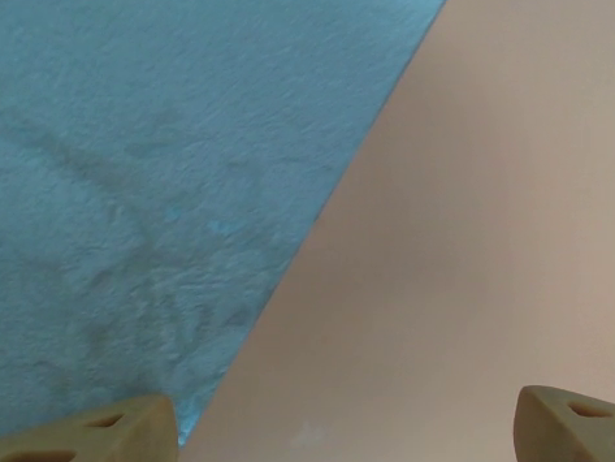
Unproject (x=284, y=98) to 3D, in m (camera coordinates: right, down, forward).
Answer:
(-0.005, -0.027, 0.102)

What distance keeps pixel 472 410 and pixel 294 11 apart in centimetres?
10.3

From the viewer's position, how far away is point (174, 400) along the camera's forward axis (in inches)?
3.90

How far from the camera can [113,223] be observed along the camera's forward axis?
0.09m

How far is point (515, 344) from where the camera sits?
5.13 inches

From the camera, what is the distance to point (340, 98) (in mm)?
106

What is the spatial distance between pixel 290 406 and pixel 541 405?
0.166 ft

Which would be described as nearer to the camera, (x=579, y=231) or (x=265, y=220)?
(x=265, y=220)

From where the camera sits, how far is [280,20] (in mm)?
100

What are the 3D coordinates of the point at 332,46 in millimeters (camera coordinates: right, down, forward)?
(5, -38, 105)

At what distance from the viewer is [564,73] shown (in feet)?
0.42

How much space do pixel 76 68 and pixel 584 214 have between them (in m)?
0.13

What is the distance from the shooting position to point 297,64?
102 mm

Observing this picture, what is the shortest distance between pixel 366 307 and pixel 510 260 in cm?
4.3

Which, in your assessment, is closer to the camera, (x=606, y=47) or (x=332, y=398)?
(x=332, y=398)

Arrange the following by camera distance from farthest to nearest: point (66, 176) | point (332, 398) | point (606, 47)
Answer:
point (606, 47) > point (332, 398) > point (66, 176)

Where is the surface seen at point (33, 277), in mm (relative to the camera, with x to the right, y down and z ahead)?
(-47, 8, 89)

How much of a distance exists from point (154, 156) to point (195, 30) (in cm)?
2.5

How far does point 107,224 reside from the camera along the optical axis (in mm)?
92

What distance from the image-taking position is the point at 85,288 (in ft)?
0.30

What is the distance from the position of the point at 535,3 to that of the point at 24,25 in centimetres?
11.4

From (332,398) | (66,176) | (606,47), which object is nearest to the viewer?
(66,176)

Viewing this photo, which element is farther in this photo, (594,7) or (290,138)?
(594,7)
